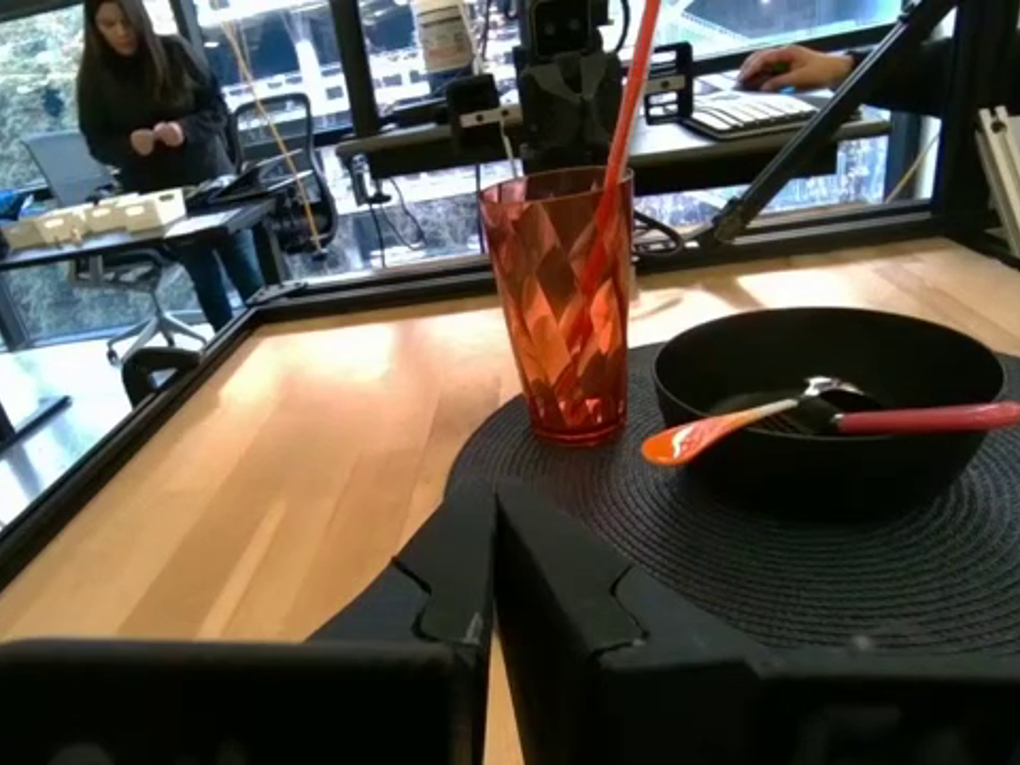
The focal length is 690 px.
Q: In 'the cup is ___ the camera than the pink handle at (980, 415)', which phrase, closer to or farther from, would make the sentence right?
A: Farther from
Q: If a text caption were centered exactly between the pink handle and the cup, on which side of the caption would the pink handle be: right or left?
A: Right
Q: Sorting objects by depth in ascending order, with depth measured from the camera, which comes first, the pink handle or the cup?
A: The pink handle
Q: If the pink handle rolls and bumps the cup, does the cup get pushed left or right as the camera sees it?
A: Left
